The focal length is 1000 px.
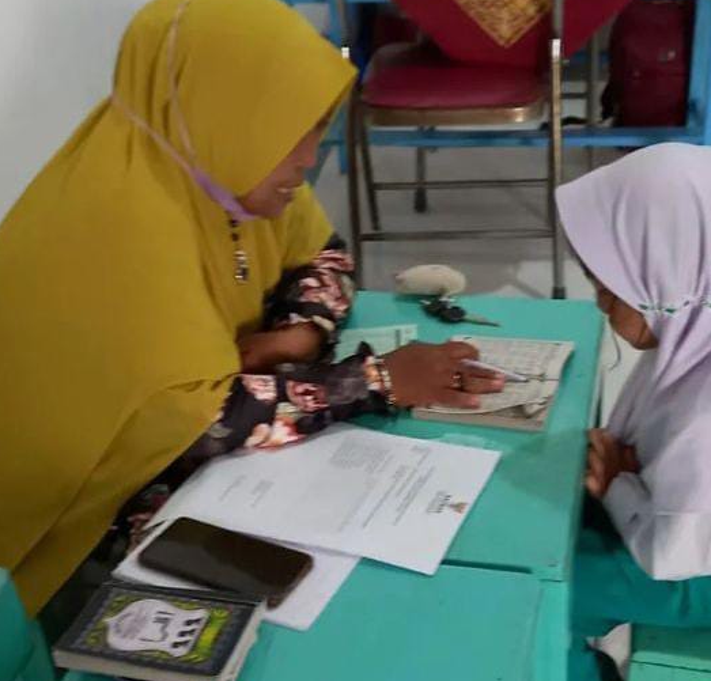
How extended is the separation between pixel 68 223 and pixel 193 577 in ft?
1.87

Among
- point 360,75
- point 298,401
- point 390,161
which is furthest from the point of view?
point 390,161

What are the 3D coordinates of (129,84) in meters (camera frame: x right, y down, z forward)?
(-0.31, -0.35, 1.40)

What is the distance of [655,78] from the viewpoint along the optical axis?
8.18 ft

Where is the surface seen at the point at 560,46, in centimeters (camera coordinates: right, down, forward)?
(46, -66, 226)

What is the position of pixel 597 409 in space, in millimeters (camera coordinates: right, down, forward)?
(406, 117, 1667)

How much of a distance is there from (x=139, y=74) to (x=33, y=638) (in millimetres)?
778

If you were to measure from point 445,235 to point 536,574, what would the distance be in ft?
5.44

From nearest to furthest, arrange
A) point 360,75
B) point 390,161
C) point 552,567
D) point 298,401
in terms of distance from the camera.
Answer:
point 552,567
point 298,401
point 360,75
point 390,161

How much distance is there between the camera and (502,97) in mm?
2277

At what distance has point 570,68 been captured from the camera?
8.25ft

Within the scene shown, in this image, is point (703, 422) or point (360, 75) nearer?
point (703, 422)

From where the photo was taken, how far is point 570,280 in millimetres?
2664

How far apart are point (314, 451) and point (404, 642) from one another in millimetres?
353

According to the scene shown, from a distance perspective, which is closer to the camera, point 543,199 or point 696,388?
point 696,388

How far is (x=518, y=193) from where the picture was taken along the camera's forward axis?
9.66 ft

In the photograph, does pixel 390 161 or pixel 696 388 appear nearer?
pixel 696 388

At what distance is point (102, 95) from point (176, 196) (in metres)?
1.48

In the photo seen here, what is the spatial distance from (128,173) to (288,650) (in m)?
0.73

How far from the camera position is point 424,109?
229 centimetres

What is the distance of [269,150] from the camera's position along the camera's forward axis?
139cm

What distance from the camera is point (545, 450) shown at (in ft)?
3.85

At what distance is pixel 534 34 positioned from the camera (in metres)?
2.34
